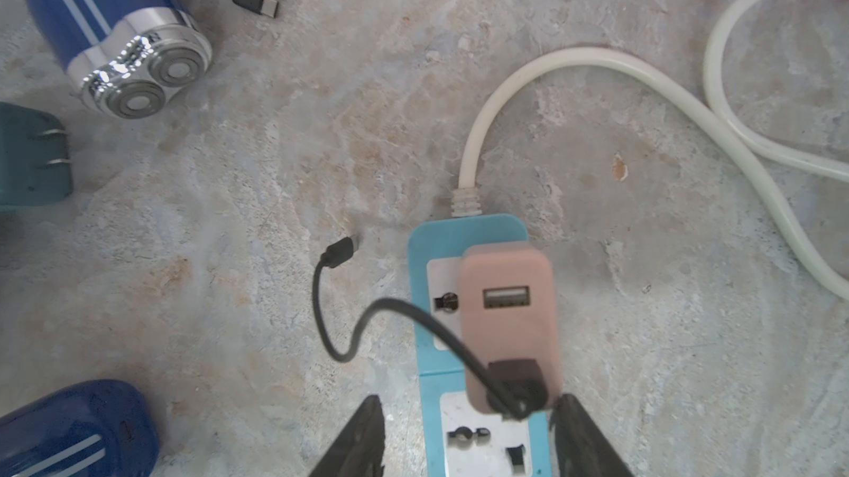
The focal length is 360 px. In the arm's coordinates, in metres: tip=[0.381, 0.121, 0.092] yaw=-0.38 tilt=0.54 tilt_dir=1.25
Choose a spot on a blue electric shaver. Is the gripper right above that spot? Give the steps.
Blue electric shaver: at (112, 20)
Where the gripper would land: (474, 332)
Gap right in the picture ≈ -0.148 m
Gap up in the picture ≈ 0.125 m
Picture right, in the arm's axes = (cos(yaw), sin(yaw)) = (cos(-0.38), sin(-0.38)) = (0.929, -0.371)
Picture up, in the arm's axes = (-sin(yaw), cos(yaw)) = (0.371, 0.929)
Move = gap right * picture right + gap up * picture up = -0.148 * (0.929, -0.371) + 0.125 * (0.371, 0.929) = (-0.091, 0.171) m
Target = tip + move = (0.381, 0.121) + (-0.091, 0.171) = (0.290, 0.292) m
Length of the move = sqrt((-0.091)^2 + 0.171^2) = 0.194 m
Lined up (within 0.02 m)? 0.194 >= 0.02, so no
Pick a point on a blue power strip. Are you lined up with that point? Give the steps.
Blue power strip: at (481, 452)
Where the gripper would land: (474, 332)
Gap right in the picture ≈ 0.003 m
Gap up in the picture ≈ -0.038 m
Picture right, in the arm's axes = (cos(yaw), sin(yaw)) = (cos(-0.38), sin(-0.38)) = (0.929, -0.371)
Picture up, in the arm's axes = (-sin(yaw), cos(yaw)) = (0.371, 0.929)
Move = gap right * picture right + gap up * picture up = 0.003 * (0.929, -0.371) + (-0.038) * (0.371, 0.929) = (-0.011, -0.036) m
Target = tip + move = (0.381, 0.121) + (-0.011, -0.036) = (0.370, 0.085) m
Length of the move = sqrt((-0.011)^2 + (-0.036)^2) = 0.038 m
Lined up (within 0.02 m)? 0.038 >= 0.02, so no
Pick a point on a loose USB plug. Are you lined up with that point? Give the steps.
Loose USB plug: at (256, 1)
Where the gripper would land: (474, 332)
Gap right in the picture ≈ -0.107 m
Gap up in the picture ≈ 0.150 m
Picture right, in the arm's axes = (cos(yaw), sin(yaw)) = (cos(-0.38), sin(-0.38)) = (0.929, -0.371)
Picture up, in the arm's axes = (-sin(yaw), cos(yaw)) = (0.371, 0.929)
Move = gap right * picture right + gap up * picture up = -0.107 * (0.929, -0.371) + 0.150 * (0.371, 0.929) = (-0.044, 0.179) m
Target = tip + move = (0.381, 0.121) + (-0.044, 0.179) = (0.337, 0.300) m
Length of the move = sqrt((-0.044)^2 + 0.179^2) = 0.184 m
Lined up (within 0.02 m)? 0.184 >= 0.02, so no
